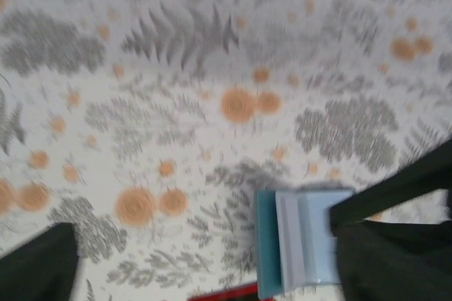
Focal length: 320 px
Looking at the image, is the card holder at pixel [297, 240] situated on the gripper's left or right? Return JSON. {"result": "right"}
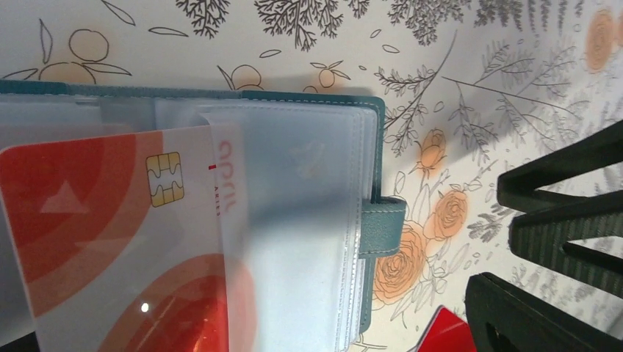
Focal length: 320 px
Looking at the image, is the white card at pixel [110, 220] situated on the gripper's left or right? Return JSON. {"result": "left"}
